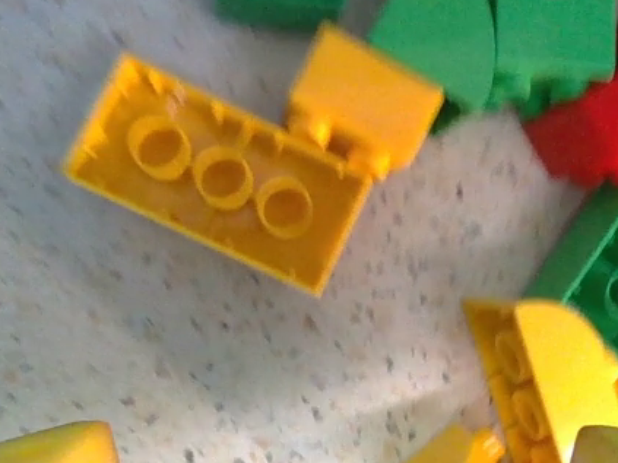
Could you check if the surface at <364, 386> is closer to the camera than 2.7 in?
no
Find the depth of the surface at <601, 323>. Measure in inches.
5.7 in
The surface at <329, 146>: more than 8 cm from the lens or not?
yes
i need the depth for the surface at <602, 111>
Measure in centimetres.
13.7 cm
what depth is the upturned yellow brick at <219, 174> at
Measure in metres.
0.136 m
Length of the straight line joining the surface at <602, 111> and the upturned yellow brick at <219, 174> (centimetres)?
9.4 cm
